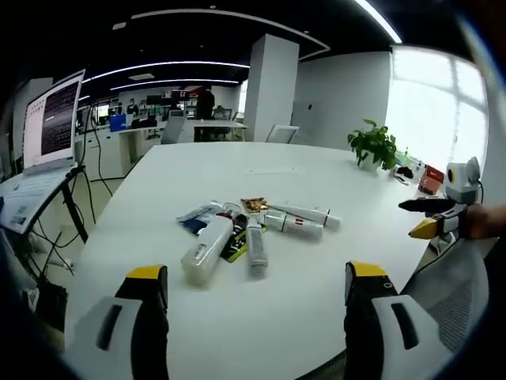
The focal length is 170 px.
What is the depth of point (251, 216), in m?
0.38
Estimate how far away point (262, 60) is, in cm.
232.1
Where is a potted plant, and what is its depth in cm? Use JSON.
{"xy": [373, 146], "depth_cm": 82.0}
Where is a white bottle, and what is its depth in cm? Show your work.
Pixel: (280, 221)
Edge pixels: (264, 216), (322, 233)
Span in pixels = √((322 − 264)² + (233 − 216)²) = 60 px
Actual span ≈ 12.6 cm
Distance = focal length × actual span ÷ span in pixels = 170 × 12.6 ÷ 60 = 35.7 cm
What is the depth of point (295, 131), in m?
1.55
